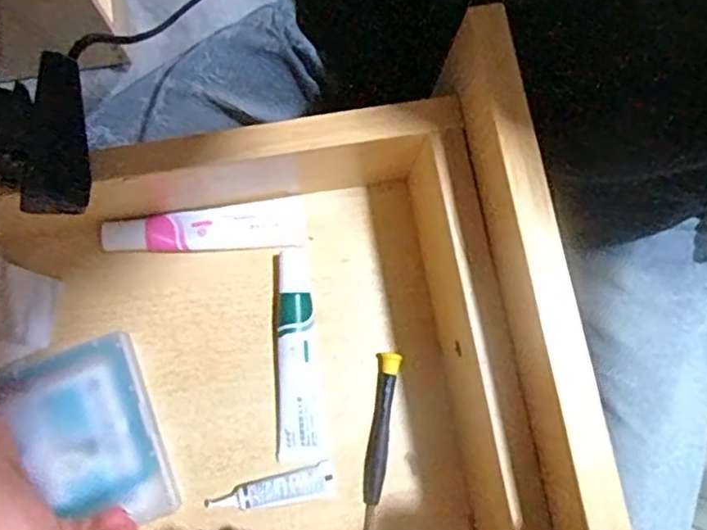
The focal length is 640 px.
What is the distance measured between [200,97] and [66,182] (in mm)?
232

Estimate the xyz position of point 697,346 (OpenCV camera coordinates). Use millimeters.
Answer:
(250, 58, 486)

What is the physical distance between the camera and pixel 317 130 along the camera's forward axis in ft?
1.035

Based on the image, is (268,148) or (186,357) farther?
(186,357)

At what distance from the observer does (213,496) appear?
0.361m

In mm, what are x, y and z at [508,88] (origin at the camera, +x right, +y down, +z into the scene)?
(67, -77, 278)

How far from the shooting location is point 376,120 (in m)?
0.318

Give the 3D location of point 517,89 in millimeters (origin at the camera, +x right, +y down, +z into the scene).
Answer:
(71, -76, 278)

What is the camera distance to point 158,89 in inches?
19.78

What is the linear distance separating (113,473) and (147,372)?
57mm

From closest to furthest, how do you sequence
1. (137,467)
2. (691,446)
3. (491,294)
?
(491,294), (137,467), (691,446)

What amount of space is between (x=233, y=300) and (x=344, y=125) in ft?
0.426

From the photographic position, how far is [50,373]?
0.362 metres

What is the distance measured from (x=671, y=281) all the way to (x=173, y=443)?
364 mm

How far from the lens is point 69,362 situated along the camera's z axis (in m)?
0.363

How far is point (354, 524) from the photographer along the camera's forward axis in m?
0.364

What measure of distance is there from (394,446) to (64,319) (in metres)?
0.207

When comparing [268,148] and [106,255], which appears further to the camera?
[106,255]

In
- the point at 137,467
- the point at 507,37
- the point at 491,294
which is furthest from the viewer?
the point at 137,467

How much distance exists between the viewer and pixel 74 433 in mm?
357

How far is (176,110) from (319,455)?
290 millimetres

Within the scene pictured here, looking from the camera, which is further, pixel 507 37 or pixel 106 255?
pixel 106 255

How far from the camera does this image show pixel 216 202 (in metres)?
0.385
